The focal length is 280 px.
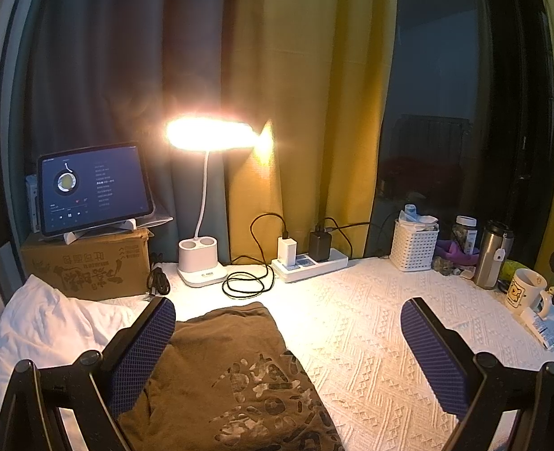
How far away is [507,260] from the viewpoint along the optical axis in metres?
0.589

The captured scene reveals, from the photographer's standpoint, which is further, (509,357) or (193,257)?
(193,257)

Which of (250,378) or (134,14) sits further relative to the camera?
(134,14)

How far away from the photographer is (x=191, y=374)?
1.062ft

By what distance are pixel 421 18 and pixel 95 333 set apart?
3.947 feet

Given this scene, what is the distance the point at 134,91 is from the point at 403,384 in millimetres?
717

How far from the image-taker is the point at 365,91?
0.524 meters

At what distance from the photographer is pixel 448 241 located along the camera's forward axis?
667 mm

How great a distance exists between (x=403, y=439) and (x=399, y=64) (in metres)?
0.881

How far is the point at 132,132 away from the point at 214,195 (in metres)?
0.234

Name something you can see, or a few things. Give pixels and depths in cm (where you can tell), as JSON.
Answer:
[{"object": "brown shirt", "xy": [242, 397], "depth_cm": 28.7}, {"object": "coiled black cable", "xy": [246, 285]}, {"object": "white sheet", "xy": [44, 329]}, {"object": "lamp", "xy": [210, 136], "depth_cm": 48.2}, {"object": "steel flask", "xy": [493, 253], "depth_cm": 51.0}, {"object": "white cloth", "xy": [381, 356], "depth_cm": 39.4}]

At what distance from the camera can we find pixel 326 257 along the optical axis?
0.666 metres

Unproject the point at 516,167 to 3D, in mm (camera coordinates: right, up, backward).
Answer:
(1000, 242, -807)

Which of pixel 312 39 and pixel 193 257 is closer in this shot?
pixel 312 39

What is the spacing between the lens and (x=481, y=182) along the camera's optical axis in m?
1.021

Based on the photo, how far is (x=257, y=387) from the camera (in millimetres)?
300

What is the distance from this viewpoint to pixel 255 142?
53.5 cm

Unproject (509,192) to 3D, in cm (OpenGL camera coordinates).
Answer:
(100.6, 14.1, -87.3)
